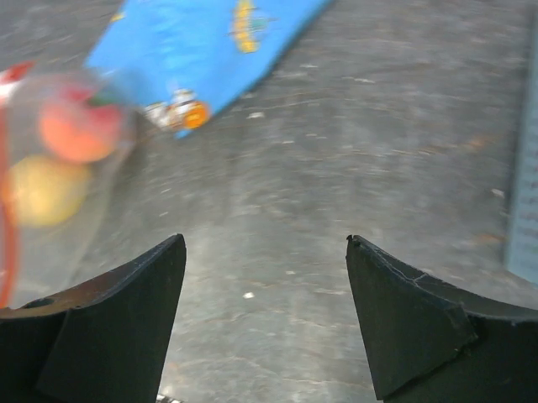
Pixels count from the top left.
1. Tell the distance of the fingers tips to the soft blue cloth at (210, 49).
Measured at the fingertips, my distance to the soft blue cloth is 28.2 centimetres.
